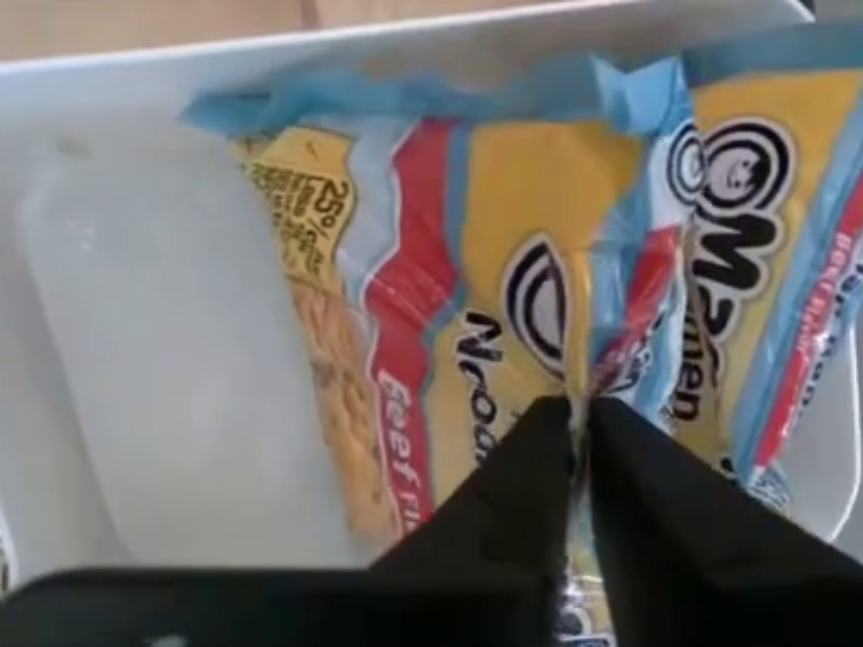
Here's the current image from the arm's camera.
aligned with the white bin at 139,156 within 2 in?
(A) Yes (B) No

(B) No

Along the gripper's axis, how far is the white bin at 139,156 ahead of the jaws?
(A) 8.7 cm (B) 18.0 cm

(A) 8.7 cm

